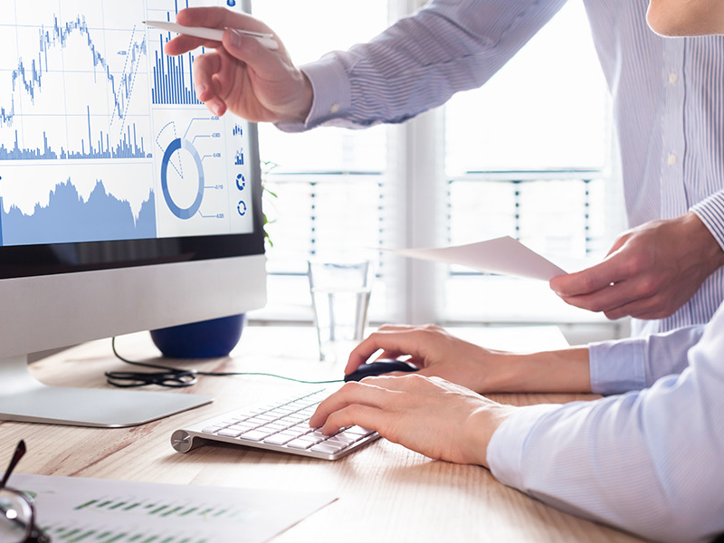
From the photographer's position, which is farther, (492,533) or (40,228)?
(40,228)

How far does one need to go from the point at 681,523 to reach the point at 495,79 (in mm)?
2353

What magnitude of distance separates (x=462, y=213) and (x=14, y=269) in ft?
6.78

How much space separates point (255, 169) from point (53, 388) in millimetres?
478

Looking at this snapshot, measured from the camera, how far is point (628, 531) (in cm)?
54

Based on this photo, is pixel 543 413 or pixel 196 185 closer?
pixel 543 413

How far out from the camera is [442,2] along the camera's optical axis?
1473 mm

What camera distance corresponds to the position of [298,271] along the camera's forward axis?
2.77 meters

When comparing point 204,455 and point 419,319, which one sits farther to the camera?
point 419,319

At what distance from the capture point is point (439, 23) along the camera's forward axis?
1.45 meters

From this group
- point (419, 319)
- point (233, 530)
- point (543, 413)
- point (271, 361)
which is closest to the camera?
point (233, 530)

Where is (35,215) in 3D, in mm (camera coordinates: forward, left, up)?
(862, 377, 64)

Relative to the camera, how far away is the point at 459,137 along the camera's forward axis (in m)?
2.72

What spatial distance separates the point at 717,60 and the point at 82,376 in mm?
1128

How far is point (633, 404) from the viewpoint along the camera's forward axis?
0.56 metres

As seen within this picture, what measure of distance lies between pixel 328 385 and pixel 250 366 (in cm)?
25

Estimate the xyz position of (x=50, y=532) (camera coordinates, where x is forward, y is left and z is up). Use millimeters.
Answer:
(496, 207, -173)

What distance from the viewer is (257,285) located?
4.13 ft

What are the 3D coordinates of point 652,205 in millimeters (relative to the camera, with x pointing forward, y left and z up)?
(1369, -519, 117)

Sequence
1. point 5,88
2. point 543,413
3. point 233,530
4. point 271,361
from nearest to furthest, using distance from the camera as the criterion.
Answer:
point 233,530, point 543,413, point 5,88, point 271,361

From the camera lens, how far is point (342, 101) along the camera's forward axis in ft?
4.36

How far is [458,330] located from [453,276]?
1.06 meters

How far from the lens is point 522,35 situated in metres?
1.53
